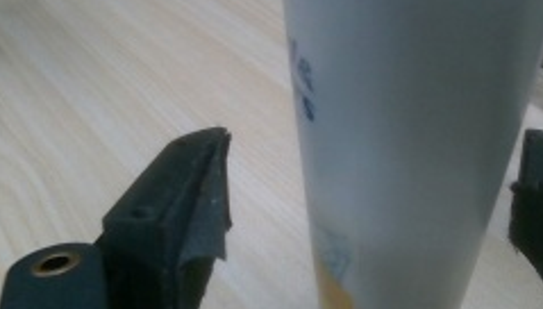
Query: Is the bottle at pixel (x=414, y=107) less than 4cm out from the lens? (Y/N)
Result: N
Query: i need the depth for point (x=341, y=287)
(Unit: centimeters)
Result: roughly 9.8cm
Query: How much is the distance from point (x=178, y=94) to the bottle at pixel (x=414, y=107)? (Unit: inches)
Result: roughly 7.8in
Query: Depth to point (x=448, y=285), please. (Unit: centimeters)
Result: roughly 9.0cm
